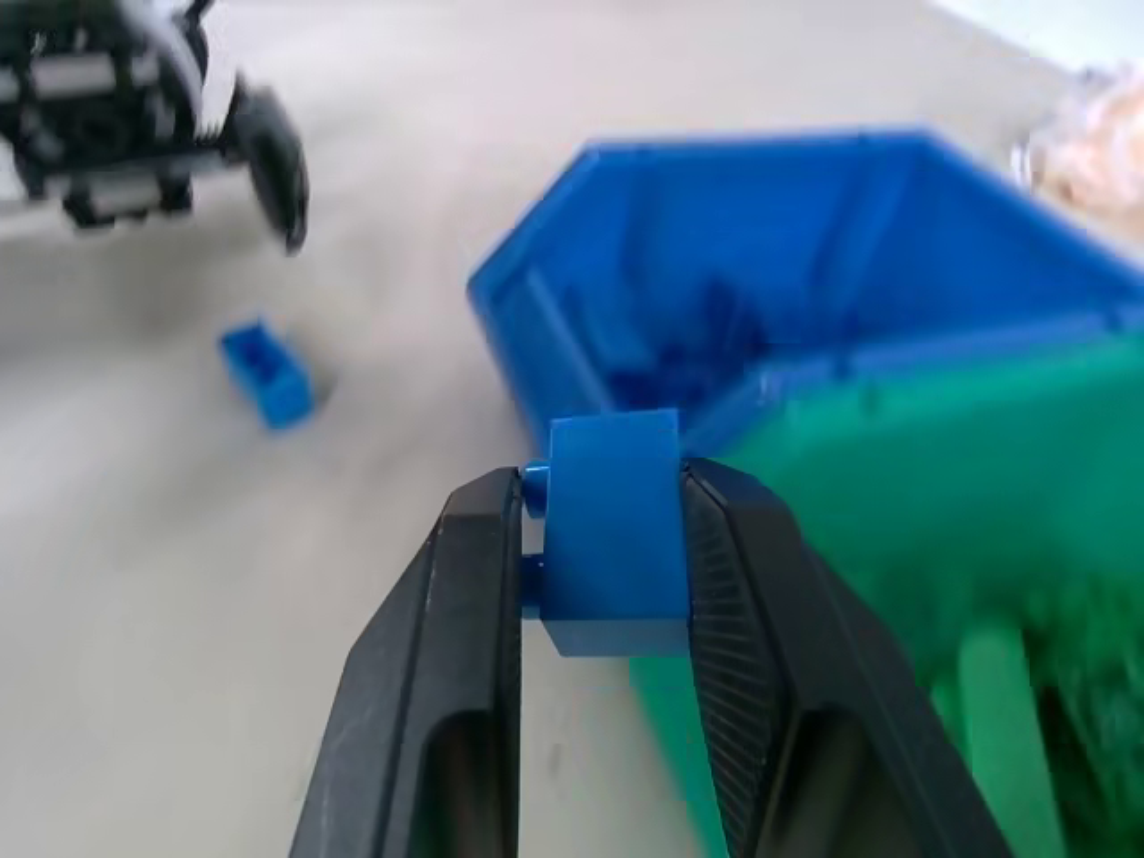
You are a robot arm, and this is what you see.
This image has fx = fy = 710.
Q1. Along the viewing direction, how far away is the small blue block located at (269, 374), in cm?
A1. It's 23.4 centimeters away.

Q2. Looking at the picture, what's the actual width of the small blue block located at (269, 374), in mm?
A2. Around 22 millimeters, I'd say.

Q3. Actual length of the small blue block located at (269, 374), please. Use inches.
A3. Estimated 1.5 inches.

